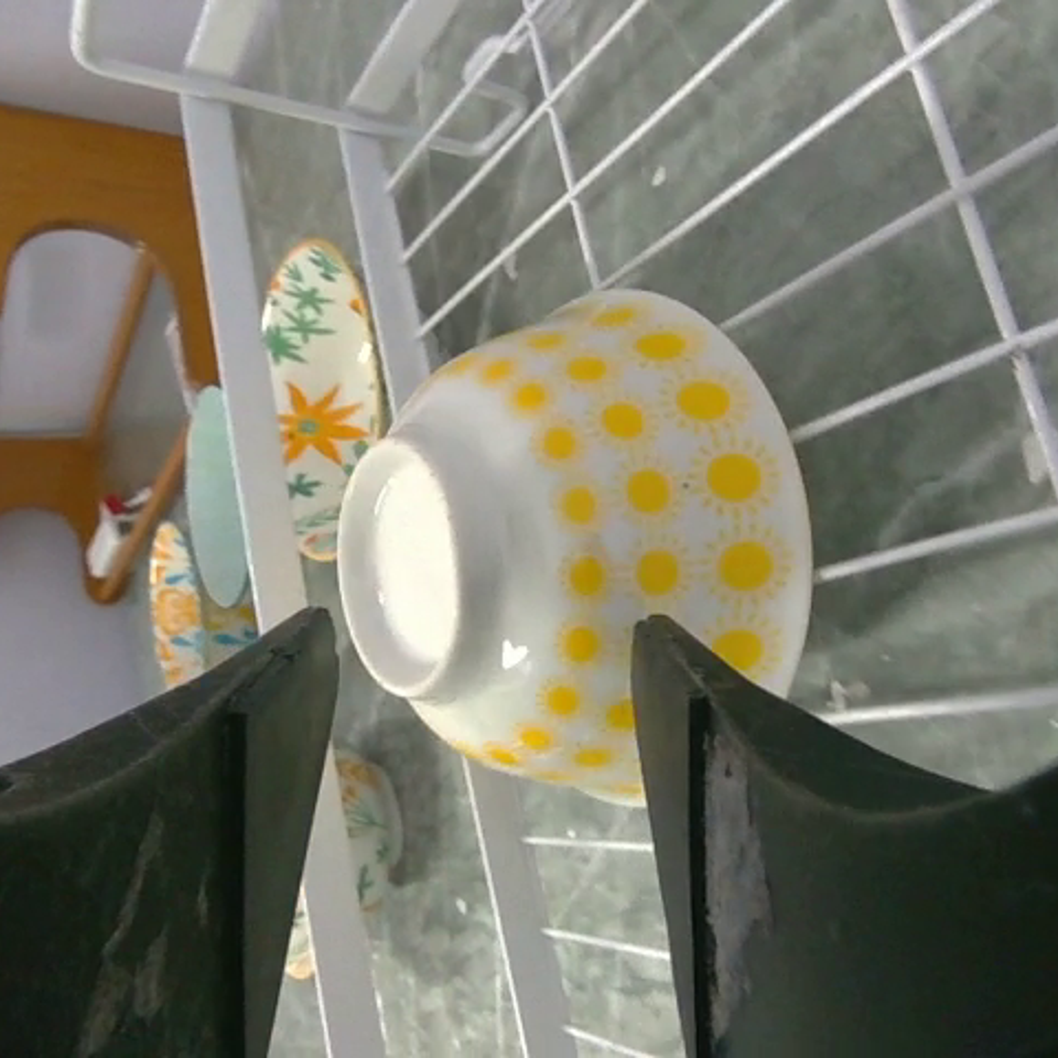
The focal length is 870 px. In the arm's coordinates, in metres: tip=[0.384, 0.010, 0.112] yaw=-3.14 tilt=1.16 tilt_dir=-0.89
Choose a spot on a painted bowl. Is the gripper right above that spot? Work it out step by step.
Painted bowl: pixel (591, 474)
Spot straight below the gripper: (544, 614)
Offset right in the image ≈ 0.002 m
Offset up in the image ≈ 0.025 m
Image right, in the arm's axes = (cos(yaw), sin(yaw)) = (cos(-3.14), sin(-3.14)) = (-1.000, -0.002)
Image up, in the arm's axes = (-sin(yaw), cos(yaw)) = (0.002, -1.000)
Move = offset right * image right + offset up * image up = 0.002 * (-1.000, -0.002) + 0.025 * (0.002, -1.000) = (-0.002, -0.025) m
Goal = tip + move = (0.384, 0.010) + (-0.002, -0.025) = (0.382, -0.015) m
Distance to move = sqrt((-0.002)^2 + (-0.025)^2) = 0.025 m
Lined up (within 0.02 m)? 0.025 >= 0.02, so no
